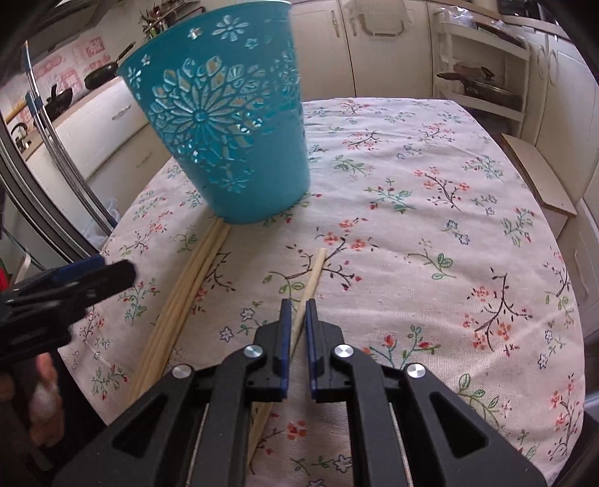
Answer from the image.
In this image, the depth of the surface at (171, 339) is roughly 13.0 cm.
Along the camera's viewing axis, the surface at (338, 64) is 77.0 cm out.
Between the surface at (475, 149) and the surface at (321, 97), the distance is 98.9 cm.
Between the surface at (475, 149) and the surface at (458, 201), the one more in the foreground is the surface at (458, 201).
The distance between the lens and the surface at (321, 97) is 94.1 cm.
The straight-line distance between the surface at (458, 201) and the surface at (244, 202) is 17.2 cm.
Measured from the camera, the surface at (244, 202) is 16.9 cm away.
